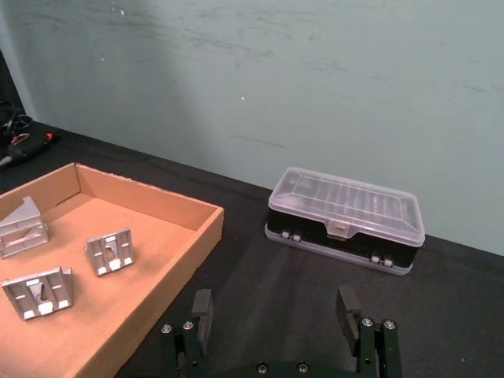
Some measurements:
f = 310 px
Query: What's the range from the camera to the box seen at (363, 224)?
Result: Depth: 30.4 cm.
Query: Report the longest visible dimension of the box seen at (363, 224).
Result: Around 15.2 cm, longest side.
